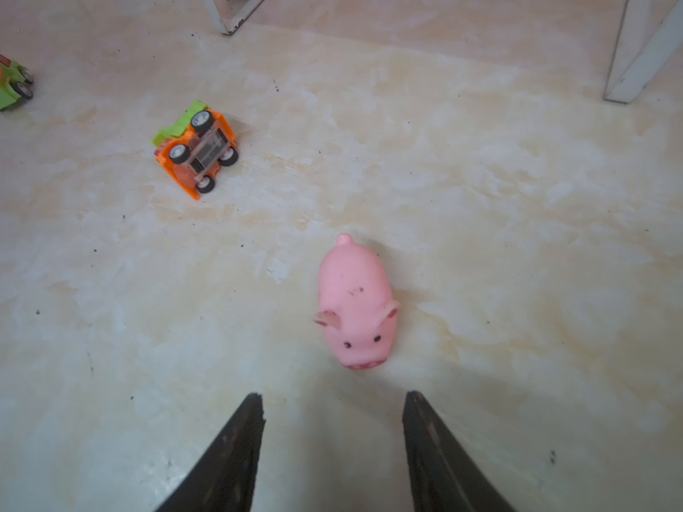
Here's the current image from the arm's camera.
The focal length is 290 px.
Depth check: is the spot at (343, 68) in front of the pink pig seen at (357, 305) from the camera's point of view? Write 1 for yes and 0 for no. 0
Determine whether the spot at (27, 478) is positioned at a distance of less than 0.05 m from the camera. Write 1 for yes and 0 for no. 0
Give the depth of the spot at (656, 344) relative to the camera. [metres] 0.115 m
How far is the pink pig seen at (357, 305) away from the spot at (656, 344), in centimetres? 11.6 cm
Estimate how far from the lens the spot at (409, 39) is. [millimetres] 204 mm
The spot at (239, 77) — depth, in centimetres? 21.3 cm
